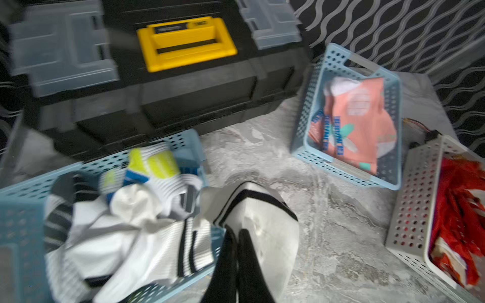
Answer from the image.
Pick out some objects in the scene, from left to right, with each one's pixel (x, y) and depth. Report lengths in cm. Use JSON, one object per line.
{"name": "black toolbox", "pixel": [89, 123], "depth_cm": 20.2}
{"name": "pink sock", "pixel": [328, 145], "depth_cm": 38.9}
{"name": "blue plastic basket", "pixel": [337, 60], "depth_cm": 45.5}
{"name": "pink sock", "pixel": [358, 105], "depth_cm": 36.7}
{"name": "pink sock", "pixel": [386, 132], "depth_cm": 35.2}
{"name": "white plastic basket", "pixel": [409, 234], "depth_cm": 33.9}

